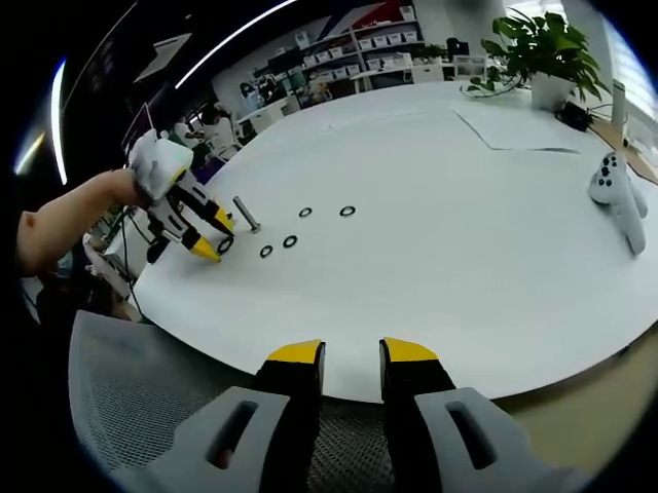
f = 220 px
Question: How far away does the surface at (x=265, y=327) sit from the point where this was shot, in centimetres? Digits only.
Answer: 19

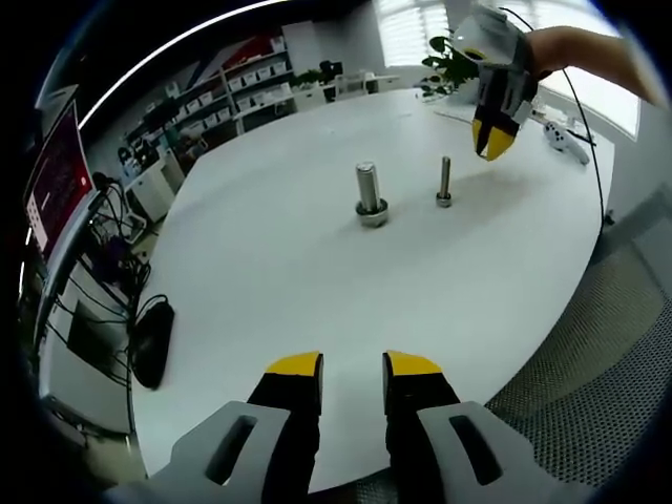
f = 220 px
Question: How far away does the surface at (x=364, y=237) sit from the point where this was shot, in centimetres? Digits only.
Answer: 24

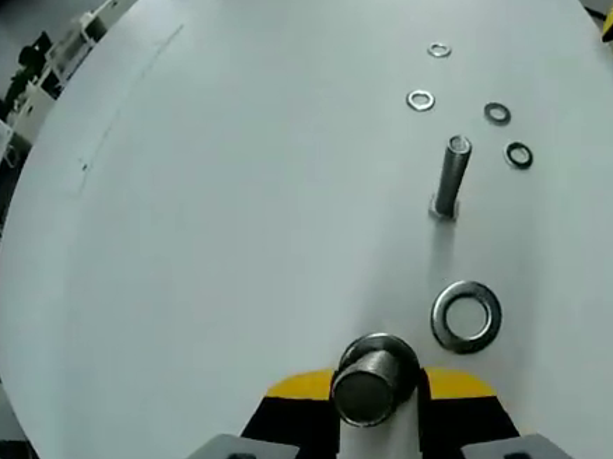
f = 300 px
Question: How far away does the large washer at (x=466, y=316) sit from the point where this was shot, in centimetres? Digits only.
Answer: 13

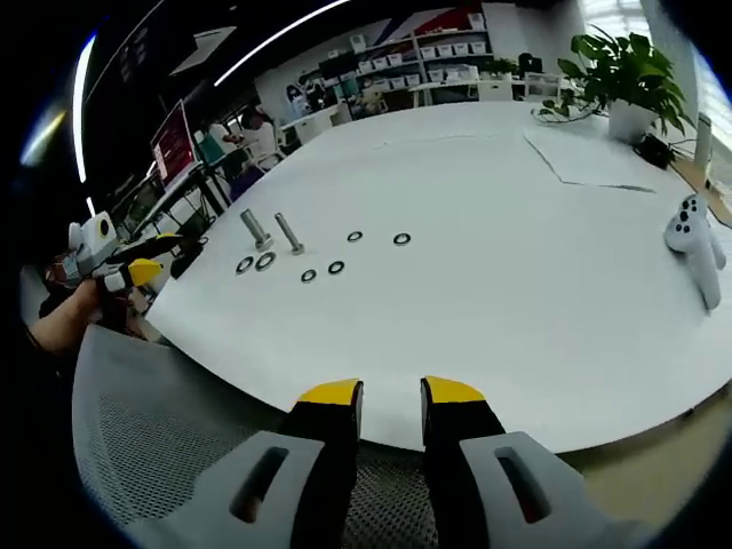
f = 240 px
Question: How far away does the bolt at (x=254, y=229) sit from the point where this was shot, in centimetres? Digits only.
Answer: 33

